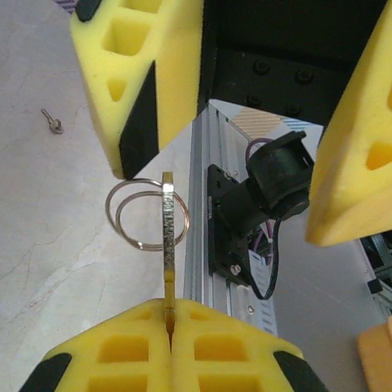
If you want to line up with the small loose key @ [52, 121], is it a left or a right move? -> left
How far forward of the tool tip is the small loose key @ [52, 121], along the tool axis? Give it in m. -> 0.282
